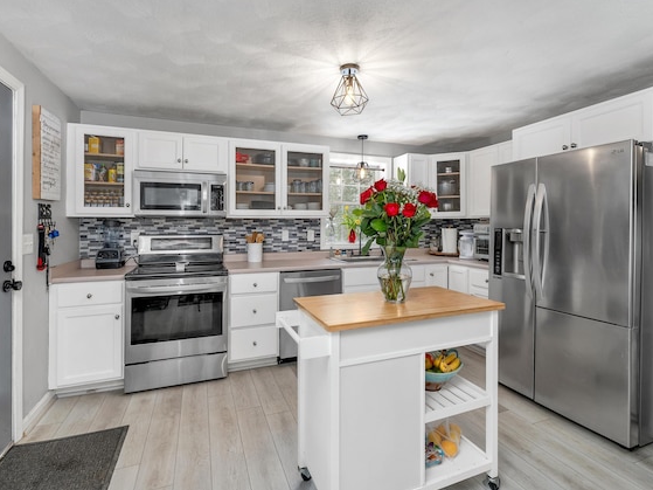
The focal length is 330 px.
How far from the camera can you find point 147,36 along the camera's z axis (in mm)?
1896

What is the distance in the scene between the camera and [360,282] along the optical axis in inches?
135

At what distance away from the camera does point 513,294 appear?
2.67 m

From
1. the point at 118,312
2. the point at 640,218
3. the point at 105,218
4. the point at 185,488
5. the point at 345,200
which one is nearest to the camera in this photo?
the point at 185,488

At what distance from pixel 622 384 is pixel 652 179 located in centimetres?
122

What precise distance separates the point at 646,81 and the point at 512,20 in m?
1.60

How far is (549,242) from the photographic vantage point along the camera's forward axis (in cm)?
238

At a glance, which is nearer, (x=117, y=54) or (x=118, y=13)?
(x=118, y=13)

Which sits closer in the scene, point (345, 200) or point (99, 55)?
point (99, 55)

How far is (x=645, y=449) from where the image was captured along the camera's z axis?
2.07m

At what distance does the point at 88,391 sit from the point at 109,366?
286mm

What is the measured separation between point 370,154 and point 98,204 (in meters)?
3.06

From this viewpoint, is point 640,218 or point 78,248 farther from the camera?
point 78,248

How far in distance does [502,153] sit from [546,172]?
1305mm

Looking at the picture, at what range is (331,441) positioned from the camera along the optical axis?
135cm

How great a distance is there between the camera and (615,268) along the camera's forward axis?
2065 millimetres

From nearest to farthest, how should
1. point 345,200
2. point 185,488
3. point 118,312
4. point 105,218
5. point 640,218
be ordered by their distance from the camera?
point 185,488, point 640,218, point 118,312, point 105,218, point 345,200

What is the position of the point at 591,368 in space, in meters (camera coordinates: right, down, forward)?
(1.66, 0.78, 2.19)

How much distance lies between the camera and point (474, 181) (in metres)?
3.98

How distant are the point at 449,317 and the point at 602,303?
125 centimetres

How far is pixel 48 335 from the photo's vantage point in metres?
2.37

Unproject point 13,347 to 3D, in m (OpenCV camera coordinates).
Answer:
(-1.91, 0.62, 1.94)

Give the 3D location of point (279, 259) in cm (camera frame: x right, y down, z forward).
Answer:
(-53, 16, 368)
